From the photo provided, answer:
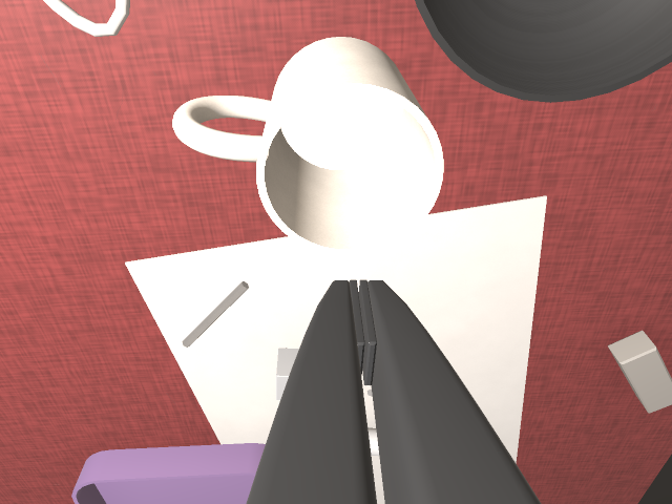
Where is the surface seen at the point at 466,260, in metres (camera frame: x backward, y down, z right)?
(-0.291, 0.006, 0.082)

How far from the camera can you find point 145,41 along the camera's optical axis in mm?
212

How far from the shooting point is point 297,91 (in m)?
0.16

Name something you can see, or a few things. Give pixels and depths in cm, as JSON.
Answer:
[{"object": "mug", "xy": [332, 148], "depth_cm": 24.1}, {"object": "block", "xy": [644, 370], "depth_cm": 33.1}]

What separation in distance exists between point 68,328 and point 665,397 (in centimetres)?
43.6

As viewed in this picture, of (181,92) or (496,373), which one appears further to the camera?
(496,373)

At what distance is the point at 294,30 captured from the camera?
0.21 m

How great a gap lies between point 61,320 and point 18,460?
18.3cm

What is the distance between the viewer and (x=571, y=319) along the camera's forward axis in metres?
0.33

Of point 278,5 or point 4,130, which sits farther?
point 4,130

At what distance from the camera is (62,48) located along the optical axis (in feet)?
0.70

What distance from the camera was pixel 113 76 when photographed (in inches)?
8.68

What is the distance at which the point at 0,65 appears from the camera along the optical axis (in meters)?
0.22

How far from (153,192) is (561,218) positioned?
0.779 feet

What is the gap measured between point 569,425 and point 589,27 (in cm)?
32.9

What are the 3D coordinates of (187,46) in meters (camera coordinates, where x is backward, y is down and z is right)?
(-0.214, -0.095, -0.069)

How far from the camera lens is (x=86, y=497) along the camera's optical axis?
400 mm

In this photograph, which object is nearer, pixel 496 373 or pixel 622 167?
pixel 622 167
